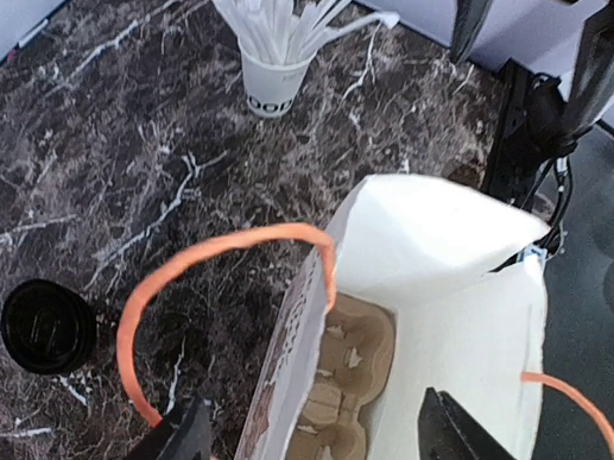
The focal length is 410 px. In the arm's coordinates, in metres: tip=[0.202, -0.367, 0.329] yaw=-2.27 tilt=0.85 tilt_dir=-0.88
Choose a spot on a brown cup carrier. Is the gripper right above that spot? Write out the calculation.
Brown cup carrier: pixel (328, 445)
Where the gripper would land: (253, 380)
Offset right in the image ≈ 0.075 m
Offset up in the image ≈ -0.070 m
Image right, in the arm's axes = (cos(yaw), sin(yaw)) = (cos(-2.27), sin(-2.27)) = (-0.644, -0.765)
Image up, in the arm's axes = (-sin(yaw), cos(yaw)) = (0.765, -0.644)
Move = offset right × image right + offset up × image up = 0.075 × (-0.644, -0.765) + (-0.070) × (0.765, -0.644) = (-0.102, -0.012) m
Goal = tip + move = (0.202, -0.367) + (-0.102, -0.012) = (0.100, -0.379) m
Distance to move = √((-0.102)² + (-0.012)²) = 0.103 m
Lined up (within 0.02 m)? 0.103 ≥ 0.02, so no
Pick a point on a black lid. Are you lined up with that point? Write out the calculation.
Black lid: pixel (48, 326)
Where the gripper would land: (253, 380)
Offset right in the image ≈ -0.203 m
Offset up in the image ≈ 0.035 m
Image right, in the arm's axes = (cos(yaw), sin(yaw)) = (cos(-2.27), sin(-2.27)) = (-0.644, -0.765)
Image up, in the arm's axes = (-sin(yaw), cos(yaw)) = (0.765, -0.644)
Move = offset right × image right + offset up × image up = -0.203 × (-0.644, -0.765) + 0.035 × (0.765, -0.644) = (0.158, 0.133) m
Goal = tip + move = (0.202, -0.367) + (0.158, 0.133) = (0.360, -0.234) m
Distance to move = √(0.158² + 0.133²) = 0.207 m
Lined up (within 0.02 m)? 0.207 ≥ 0.02, so no
